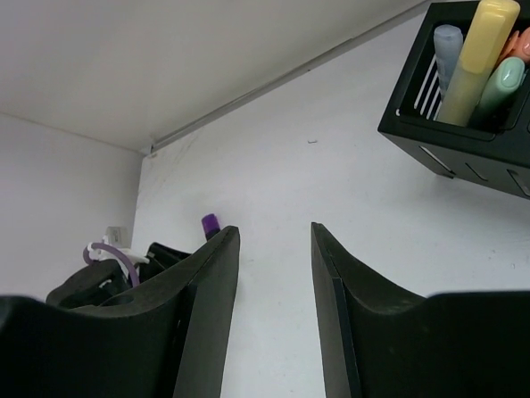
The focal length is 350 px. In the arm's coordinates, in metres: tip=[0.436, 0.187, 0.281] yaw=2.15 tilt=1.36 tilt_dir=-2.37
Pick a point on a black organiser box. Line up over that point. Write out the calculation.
Black organiser box: at (518, 156)
Going straight down, the gripper lands at: (465, 287)
Gap right in the image ≈ 0.081 m
Gap up in the image ≈ 0.053 m
Image right, in the arm's axes = (cos(yaw), sin(yaw)) = (cos(2.15), sin(2.15)) = (-0.547, 0.837)
Image up, in the arm's axes = (-sin(yaw), cos(yaw)) = (-0.837, -0.547)
Move = gap right × image right + gap up × image up = 0.081 × (-0.547, 0.837) + 0.053 × (-0.837, -0.547) = (-0.089, 0.039) m
Goal = tip + move = (0.436, 0.187) + (-0.089, 0.039) = (0.347, 0.226) m
Distance to move = √((-0.089)² + 0.039²) = 0.097 m
Lined up to begin with (within 0.02 m)? 0.097 ≥ 0.02, so no
